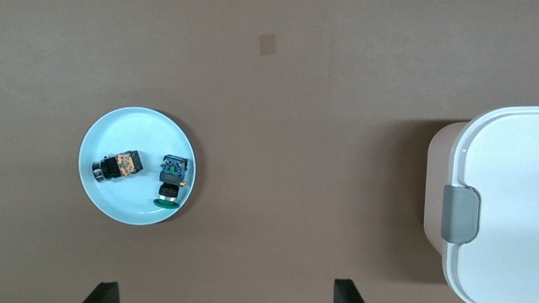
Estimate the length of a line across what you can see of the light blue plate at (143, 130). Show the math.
Real size ≈ 18.4 cm
Edges: (137, 108), (137, 224)
Size in pixels = 224 - 108 = 116 px
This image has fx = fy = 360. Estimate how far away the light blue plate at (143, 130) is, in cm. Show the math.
Depth = focal length · real size / size in pixels = 360 · 18.4 / 116 = 57.1 cm
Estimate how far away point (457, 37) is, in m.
0.523
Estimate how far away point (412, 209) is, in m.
0.555
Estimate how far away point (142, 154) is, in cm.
57.3
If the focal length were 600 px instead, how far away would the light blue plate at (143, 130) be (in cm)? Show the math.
Depth = focal length · real size / size in pixels = 600 · 18.4 / 116 = 95.2 cm
